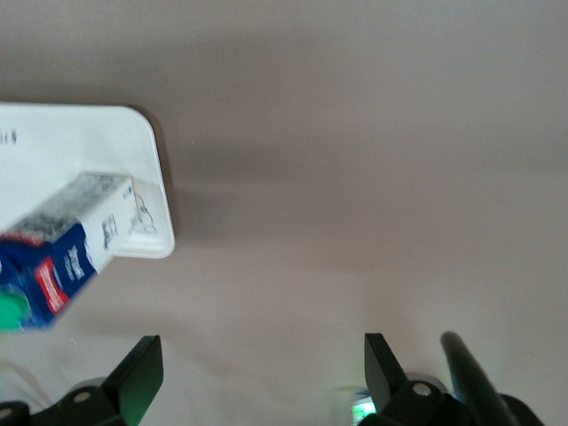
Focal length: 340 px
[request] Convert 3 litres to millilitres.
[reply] 3 litres is 3000 millilitres.
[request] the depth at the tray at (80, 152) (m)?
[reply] 0.440
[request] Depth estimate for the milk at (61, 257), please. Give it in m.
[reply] 0.337
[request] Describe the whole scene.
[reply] A blue, white and red carton with a green cap lies partly over a white tray at the left side of the view. The rest of the surface is mostly bare and greyish. Black gripper parts show along the bottom edge.
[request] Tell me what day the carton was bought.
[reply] I can't tell from the photo when the carton was bought.
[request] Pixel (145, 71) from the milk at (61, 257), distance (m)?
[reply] 0.218
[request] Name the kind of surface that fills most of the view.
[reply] A plain, greyish, slightly shiny surface
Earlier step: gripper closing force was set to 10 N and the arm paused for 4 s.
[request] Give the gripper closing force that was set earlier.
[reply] 10 N
